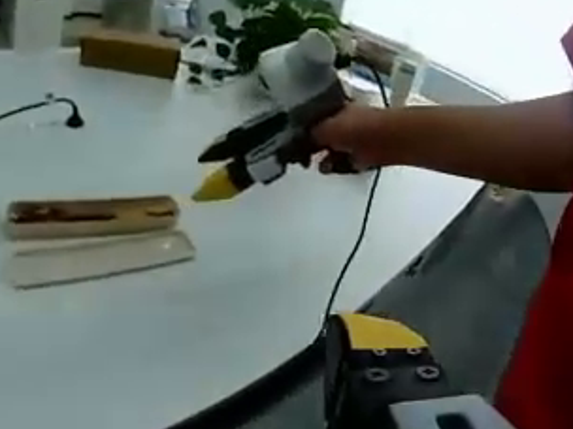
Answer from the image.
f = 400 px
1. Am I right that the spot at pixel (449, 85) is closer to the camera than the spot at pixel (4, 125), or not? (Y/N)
N.
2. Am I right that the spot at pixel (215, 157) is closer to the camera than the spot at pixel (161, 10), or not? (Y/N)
Y.
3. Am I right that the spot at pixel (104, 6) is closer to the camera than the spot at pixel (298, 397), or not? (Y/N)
N.
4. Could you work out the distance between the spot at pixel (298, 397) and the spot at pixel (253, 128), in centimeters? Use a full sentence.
A straight line from the spot at pixel (298, 397) to the spot at pixel (253, 128) would be 30.3cm long.
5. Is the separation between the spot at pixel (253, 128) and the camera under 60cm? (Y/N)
Y.
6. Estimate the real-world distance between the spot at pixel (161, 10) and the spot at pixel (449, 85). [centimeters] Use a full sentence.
The actual distance between the spot at pixel (161, 10) and the spot at pixel (449, 85) is close to 261.6cm.
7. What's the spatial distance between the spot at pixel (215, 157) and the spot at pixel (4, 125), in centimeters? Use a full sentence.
From the spot at pixel (215, 157) to the spot at pixel (4, 125) it is 47.5cm.
